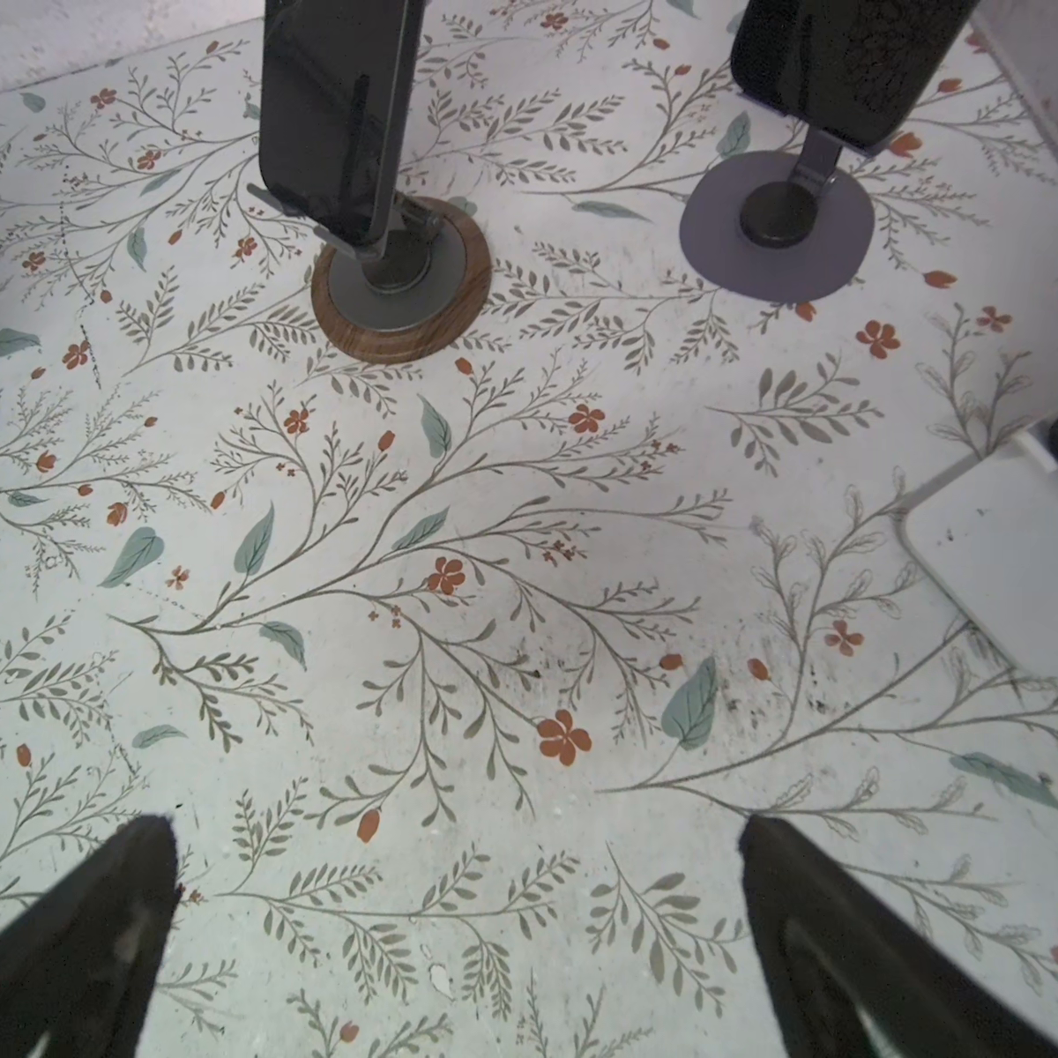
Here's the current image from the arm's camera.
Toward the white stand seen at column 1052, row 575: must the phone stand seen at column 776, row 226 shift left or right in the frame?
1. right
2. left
1. right
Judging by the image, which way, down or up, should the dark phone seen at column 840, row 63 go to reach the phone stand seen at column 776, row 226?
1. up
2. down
2. down
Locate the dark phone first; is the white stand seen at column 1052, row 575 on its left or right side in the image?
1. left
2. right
2. right
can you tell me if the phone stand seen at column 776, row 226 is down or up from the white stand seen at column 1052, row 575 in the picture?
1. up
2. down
1. up
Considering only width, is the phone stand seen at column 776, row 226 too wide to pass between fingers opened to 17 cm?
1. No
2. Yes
1. No
